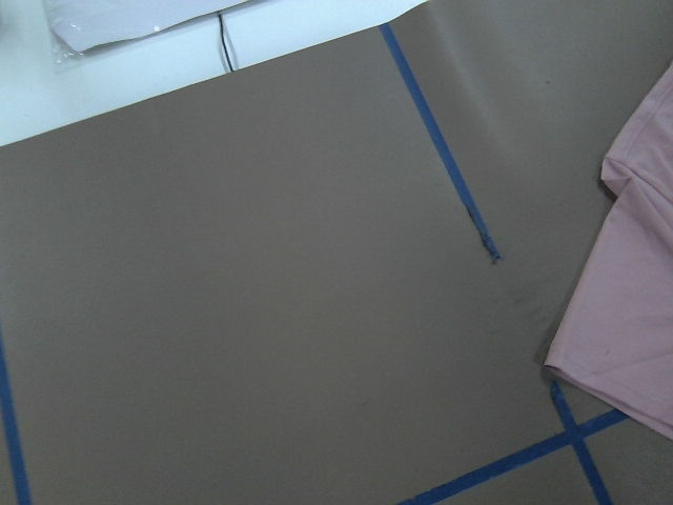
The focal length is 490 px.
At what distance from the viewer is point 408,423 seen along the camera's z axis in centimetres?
37.2

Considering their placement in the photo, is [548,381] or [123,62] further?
[123,62]

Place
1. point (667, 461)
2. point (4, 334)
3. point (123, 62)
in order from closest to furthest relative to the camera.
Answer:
point (667, 461) < point (4, 334) < point (123, 62)

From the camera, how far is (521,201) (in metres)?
0.415

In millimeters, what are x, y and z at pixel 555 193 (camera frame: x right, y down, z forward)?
(186, -53, 417)

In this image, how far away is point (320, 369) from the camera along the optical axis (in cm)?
38.2

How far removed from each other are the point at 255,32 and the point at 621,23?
15.08 inches

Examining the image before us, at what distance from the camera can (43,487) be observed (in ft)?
1.188

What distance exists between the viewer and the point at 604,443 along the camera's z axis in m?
0.367

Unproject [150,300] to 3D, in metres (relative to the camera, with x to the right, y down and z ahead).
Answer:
(-0.151, 0.037, 0.397)

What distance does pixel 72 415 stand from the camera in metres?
0.375

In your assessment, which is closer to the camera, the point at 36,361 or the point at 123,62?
the point at 36,361

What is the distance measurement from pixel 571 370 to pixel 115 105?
0.524 meters

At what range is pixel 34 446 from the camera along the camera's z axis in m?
0.369

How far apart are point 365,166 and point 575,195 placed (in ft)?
0.592

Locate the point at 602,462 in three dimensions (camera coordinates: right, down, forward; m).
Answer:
(0.198, 0.155, 0.364)

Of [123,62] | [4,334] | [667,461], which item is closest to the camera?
[667,461]

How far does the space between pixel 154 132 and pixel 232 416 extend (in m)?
0.254

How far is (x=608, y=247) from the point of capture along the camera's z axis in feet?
1.324

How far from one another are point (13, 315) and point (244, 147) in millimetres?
233

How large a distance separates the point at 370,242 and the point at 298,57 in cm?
18.9

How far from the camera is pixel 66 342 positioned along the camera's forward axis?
38.9 centimetres
